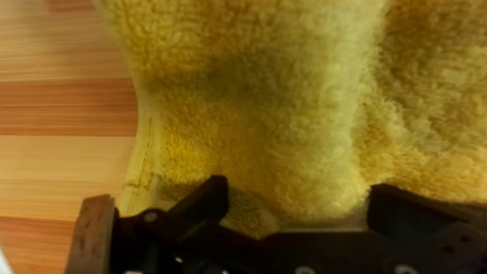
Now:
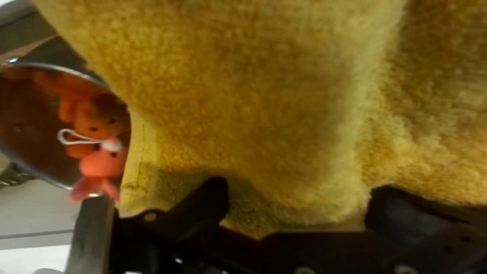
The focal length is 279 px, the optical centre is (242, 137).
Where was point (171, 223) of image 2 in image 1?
on the gripper
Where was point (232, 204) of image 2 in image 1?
moved
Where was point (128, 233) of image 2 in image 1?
on the gripper
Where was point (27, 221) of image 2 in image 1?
out of view
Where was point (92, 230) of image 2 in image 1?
on the gripper
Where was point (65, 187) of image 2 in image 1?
out of view
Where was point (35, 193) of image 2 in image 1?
out of view
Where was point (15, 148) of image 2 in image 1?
out of view
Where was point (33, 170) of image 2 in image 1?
out of view
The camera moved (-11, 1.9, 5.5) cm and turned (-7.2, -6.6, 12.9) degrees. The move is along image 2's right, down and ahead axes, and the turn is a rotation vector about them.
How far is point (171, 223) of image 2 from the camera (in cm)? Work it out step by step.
In image 1: it moves with the camera, so can't triangulate
Depth ≈ 9.6 cm
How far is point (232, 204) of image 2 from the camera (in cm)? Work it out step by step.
In image 1: it moved, so can't triangulate
Depth ≈ 12.7 cm
